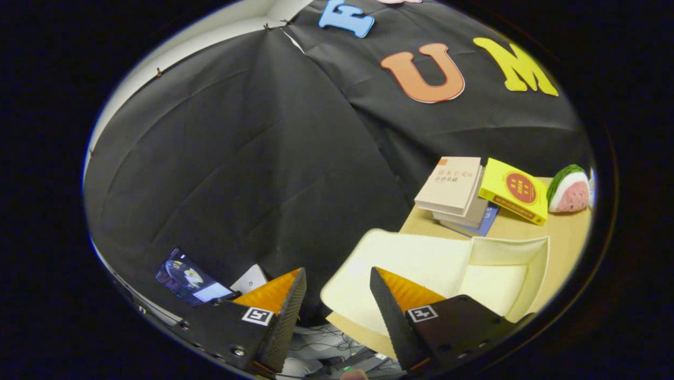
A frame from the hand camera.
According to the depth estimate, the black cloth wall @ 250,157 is 662 millimetres from the camera.
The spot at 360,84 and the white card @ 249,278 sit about 1330 millimetres from each other.
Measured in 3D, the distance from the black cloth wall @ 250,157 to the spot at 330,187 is 418 millimetres.
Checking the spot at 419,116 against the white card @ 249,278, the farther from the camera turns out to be the white card @ 249,278.
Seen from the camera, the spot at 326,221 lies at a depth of 889 millimetres.
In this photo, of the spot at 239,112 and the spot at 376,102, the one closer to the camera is the spot at 239,112.
